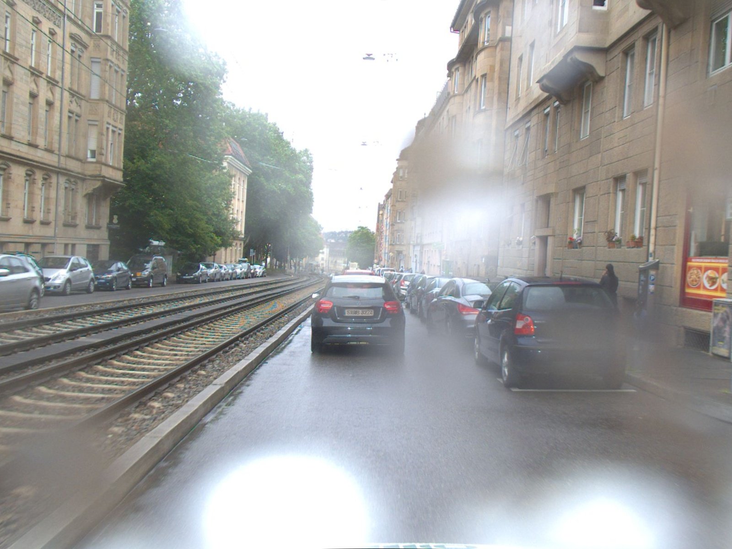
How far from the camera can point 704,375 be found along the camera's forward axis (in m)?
10.3

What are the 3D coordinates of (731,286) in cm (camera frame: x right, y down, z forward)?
(661, 21, 1322)

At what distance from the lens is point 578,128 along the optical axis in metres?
23.7

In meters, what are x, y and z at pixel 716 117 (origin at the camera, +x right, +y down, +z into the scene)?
(6.86, -2.93, 14.29)

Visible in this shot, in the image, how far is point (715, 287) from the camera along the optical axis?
14.3 m

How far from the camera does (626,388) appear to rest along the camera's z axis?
32.5 ft

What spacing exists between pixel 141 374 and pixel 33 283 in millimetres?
9979

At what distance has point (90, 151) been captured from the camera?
43.9 m

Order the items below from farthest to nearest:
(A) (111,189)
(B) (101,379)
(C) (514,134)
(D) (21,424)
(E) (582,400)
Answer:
(A) (111,189) > (C) (514,134) > (B) (101,379) > (E) (582,400) > (D) (21,424)

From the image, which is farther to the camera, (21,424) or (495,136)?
(495,136)

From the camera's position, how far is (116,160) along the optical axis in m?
46.1

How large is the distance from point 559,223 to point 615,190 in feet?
16.4

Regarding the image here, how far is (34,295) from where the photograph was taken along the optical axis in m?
19.2

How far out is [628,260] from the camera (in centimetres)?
1845

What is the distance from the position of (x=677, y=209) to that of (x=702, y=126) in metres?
1.75

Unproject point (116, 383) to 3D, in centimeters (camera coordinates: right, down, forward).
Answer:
(-338, 141, 1008)

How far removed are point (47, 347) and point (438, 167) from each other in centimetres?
5470

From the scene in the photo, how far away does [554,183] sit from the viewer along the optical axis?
25208 millimetres

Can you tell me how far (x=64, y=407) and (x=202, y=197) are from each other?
4775cm

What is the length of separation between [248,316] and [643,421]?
55.2ft

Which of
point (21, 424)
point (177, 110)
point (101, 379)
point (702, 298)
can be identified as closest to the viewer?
point (21, 424)

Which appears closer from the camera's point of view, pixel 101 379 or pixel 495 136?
pixel 101 379

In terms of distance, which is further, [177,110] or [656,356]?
[177,110]
